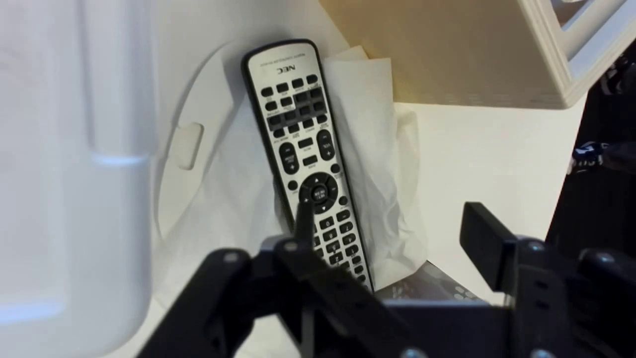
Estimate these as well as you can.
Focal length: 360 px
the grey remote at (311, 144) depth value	0.241 metres
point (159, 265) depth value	0.241 metres
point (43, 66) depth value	0.103 metres
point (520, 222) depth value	0.375 metres
